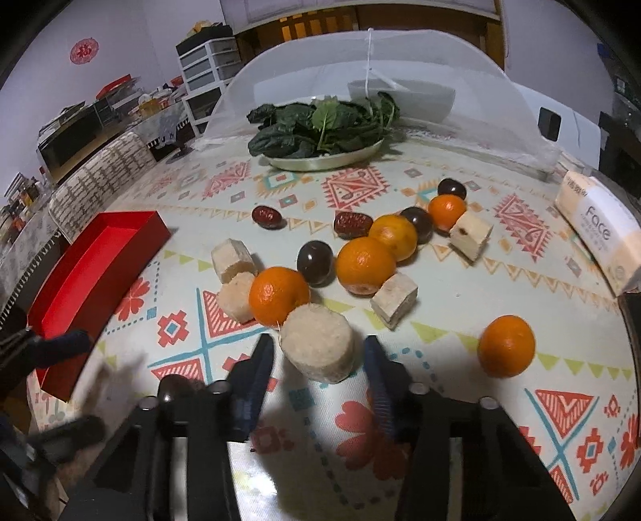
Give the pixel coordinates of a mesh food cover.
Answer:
(460, 79)

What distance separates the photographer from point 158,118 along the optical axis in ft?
3.410

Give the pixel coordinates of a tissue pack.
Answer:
[601,233]

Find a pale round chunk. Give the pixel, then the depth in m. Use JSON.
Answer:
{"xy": [318, 346], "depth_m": 0.105}

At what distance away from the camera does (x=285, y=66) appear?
366 mm

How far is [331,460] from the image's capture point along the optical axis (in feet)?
0.320

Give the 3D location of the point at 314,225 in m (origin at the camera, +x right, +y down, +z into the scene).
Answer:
(-0.002, -0.045, 0.210)

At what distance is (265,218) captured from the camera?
0.674 ft

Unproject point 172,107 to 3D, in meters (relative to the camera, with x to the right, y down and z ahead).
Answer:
(-0.924, -1.083, 1.092)

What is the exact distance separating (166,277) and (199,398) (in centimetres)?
17.2

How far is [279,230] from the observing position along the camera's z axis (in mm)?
212

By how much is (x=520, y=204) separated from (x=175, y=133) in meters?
0.636

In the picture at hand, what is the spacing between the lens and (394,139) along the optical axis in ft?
1.035

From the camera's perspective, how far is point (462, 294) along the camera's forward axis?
0.470ft

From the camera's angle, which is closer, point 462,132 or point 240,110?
point 462,132

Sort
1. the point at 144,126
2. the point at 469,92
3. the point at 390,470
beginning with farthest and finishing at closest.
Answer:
the point at 144,126, the point at 469,92, the point at 390,470

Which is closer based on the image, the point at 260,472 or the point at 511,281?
the point at 260,472

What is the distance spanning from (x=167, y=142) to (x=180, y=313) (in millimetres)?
483

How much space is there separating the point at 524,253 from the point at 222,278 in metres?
0.240

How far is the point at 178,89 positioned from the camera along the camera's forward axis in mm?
1107
